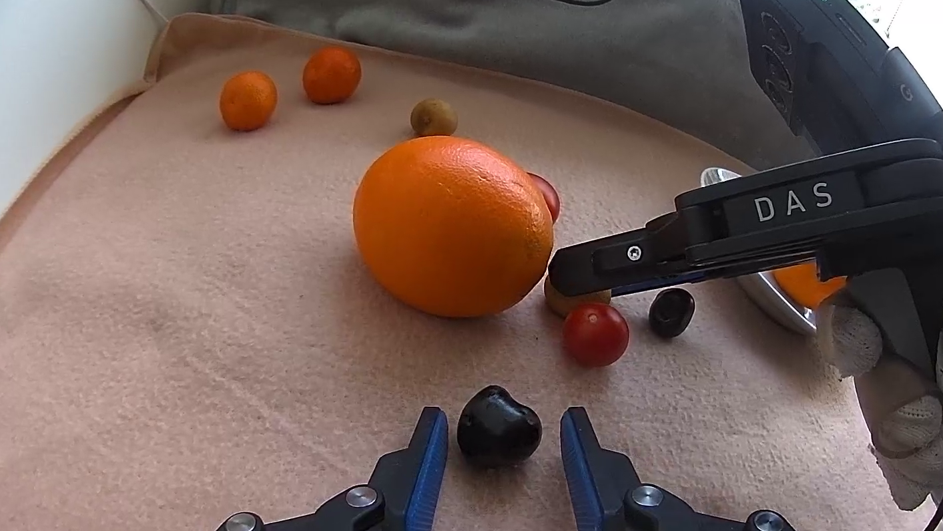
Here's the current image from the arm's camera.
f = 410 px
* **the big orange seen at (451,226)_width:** 3 in
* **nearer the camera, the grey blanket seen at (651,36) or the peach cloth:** The peach cloth
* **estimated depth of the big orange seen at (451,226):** 5 in
